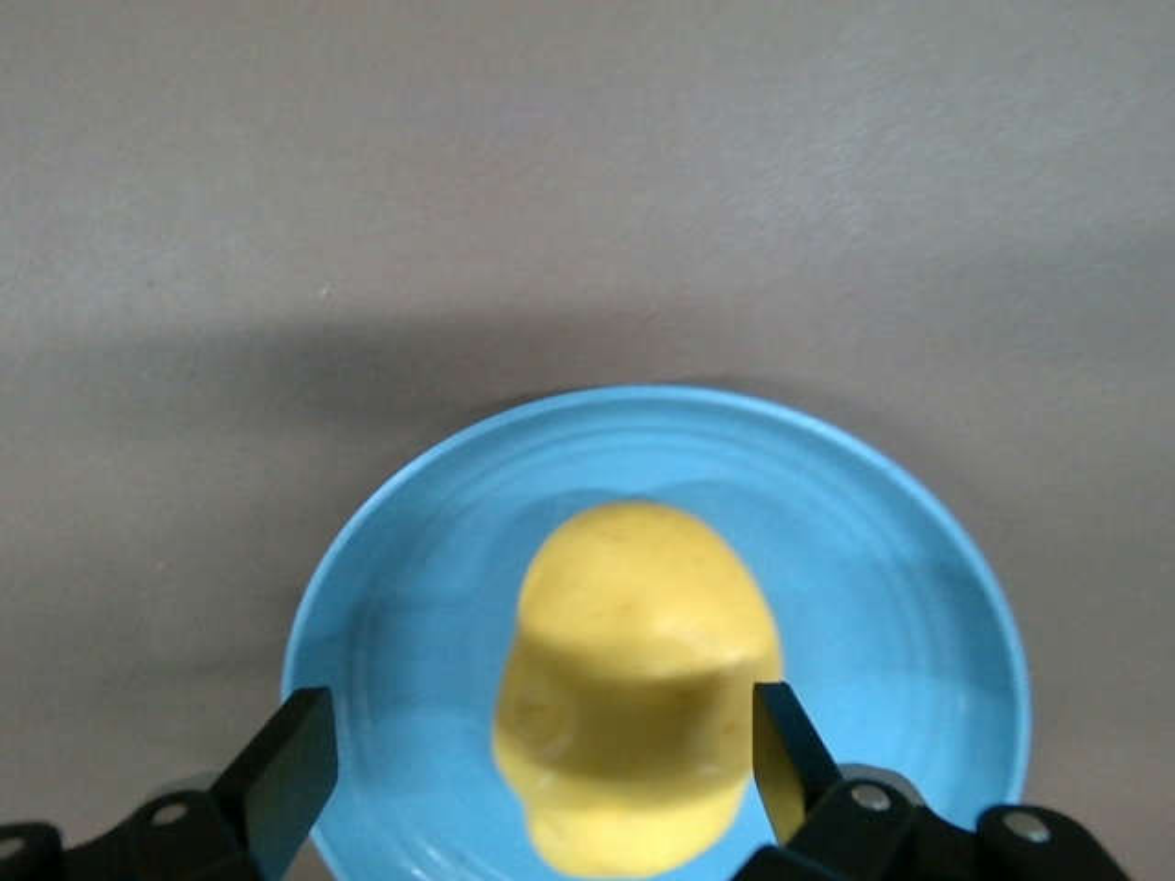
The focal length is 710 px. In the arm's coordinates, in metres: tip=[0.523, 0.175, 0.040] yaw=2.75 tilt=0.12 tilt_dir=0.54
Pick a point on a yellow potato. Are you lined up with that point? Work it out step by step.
Yellow potato: at (647, 637)
Where the gripper would land: (547, 691)
Error right in the image ≈ 0.024 m
Error up in the image ≈ 0.013 m
Image right, in the arm's axes = (cos(yaw), sin(yaw)) = (cos(2.75), sin(2.75)) = (-0.924, 0.382)
Image up, in the arm's axes = (-sin(yaw), cos(yaw)) = (-0.382, -0.924)
Move = error right × image right + error up × image up = 0.024 × (-0.924, 0.382) + 0.013 × (-0.382, -0.924) = (-0.027, -0.003) m
New position = tip + move = (0.523, 0.175) + (-0.027, -0.003) = (0.496, 0.172) m
Distance to move = √((-0.027)² + (-0.003)²) = 0.027 m
Lined up (within 0.02 m)? 0.027 ≥ 0.02, so no
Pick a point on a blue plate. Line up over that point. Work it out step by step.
Blue plate: at (904, 652)
Where the gripper would land: (547, 691)
Error right in the image ≈ 0.094 m
Error up in the image ≈ -0.005 m (as if seen from straight overhead; perspective puts the point's pixel above the landing spot)
Image right, in the arm's axes = (cos(yaw), sin(yaw)) = (cos(2.75), sin(2.75)) = (-0.924, 0.382)
Image up, in the arm's axes = (-sin(yaw), cos(yaw)) = (-0.382, -0.924)
Move = error right × image right + error up × image up = 0.094 × (-0.924, 0.382) + (-0.005) × (-0.382, -0.924) = (-0.085, 0.041) m
New position = tip + move = (0.523, 0.175) + (-0.085, 0.041) = (0.438, 0.216) m
Distance to move = √((-0.085)² + 0.041²) = 0.094 m
Lined up to begin with (within 0.02 m)? 0.094 ≥ 0.02, so no
